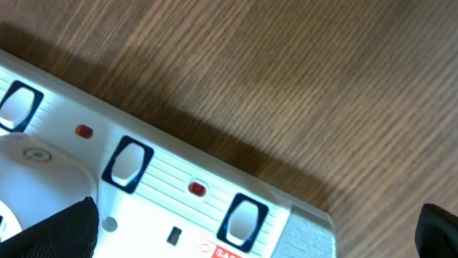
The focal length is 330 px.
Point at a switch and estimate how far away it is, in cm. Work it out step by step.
Location: (13, 112)
Opposite edges: (5, 127), (27, 89)
Apparent size = √((27 − 5)² + (127 − 89)²) = 44 px
Actual size ≈ 1.8 cm
Depth = focal length × actual size ÷ apparent size = 330 × 1.8 ÷ 44 = 13.5 cm
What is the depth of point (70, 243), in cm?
8.1
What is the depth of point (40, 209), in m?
0.109
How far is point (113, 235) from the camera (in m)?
0.141
